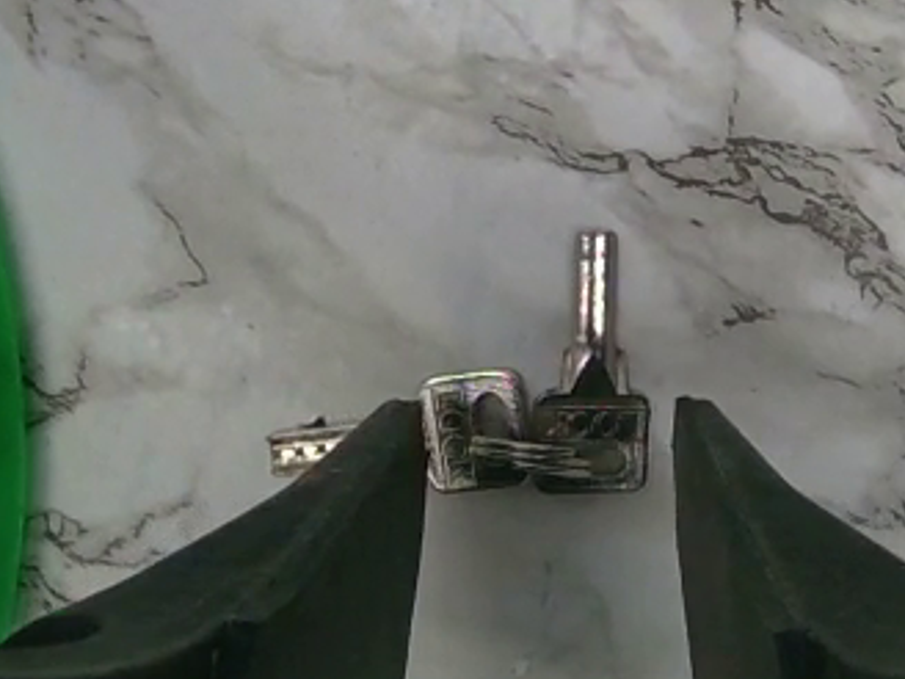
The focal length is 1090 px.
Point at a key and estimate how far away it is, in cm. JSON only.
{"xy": [594, 418], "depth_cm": 16.6}
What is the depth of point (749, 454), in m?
0.123
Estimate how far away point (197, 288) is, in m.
0.166
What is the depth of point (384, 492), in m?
0.108
